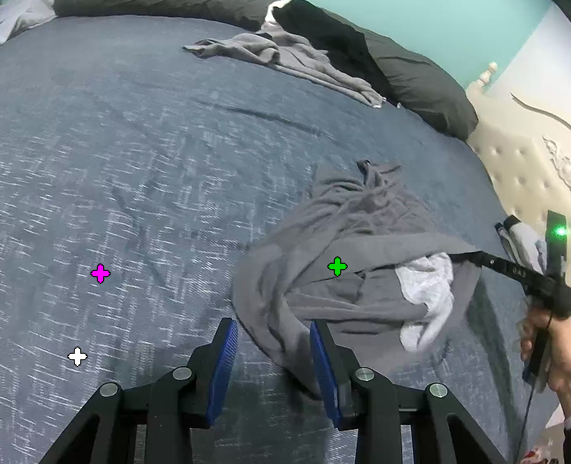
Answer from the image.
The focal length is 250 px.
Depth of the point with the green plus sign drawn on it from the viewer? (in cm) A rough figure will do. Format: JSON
{"result_cm": 20}
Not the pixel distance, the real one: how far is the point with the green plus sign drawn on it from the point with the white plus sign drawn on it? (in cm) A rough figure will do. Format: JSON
{"result_cm": 20}
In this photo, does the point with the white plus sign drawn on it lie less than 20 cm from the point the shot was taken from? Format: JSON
{"result": true}
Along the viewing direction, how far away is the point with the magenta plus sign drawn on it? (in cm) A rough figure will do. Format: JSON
{"result_cm": 12}
